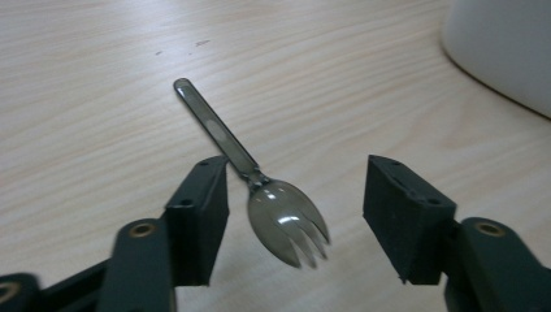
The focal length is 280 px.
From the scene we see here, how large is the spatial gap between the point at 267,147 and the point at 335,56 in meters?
0.097

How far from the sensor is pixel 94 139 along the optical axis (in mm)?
157

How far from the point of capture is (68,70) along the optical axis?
18.9 cm

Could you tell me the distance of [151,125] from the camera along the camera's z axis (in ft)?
0.541

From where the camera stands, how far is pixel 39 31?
0.212 m

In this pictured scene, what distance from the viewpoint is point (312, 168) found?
0.498ft

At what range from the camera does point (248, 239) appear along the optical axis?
0.424ft

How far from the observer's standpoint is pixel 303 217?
0.442 ft

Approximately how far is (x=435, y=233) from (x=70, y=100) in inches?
8.01

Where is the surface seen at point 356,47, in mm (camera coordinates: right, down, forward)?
(61, -83, 213)

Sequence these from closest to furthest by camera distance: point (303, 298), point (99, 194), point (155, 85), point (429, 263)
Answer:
point (429, 263), point (303, 298), point (99, 194), point (155, 85)

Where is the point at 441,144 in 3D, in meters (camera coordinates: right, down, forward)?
(0.096, -0.007, 0.163)

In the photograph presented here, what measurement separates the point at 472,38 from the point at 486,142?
2.76 inches

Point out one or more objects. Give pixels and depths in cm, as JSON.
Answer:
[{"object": "dark translucent spork", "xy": [280, 219], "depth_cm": 13.4}]

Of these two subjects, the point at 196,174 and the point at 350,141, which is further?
the point at 350,141

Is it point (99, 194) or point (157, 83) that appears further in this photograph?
point (157, 83)

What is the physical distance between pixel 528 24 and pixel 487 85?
4.1cm

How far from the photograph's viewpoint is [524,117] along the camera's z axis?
177 mm
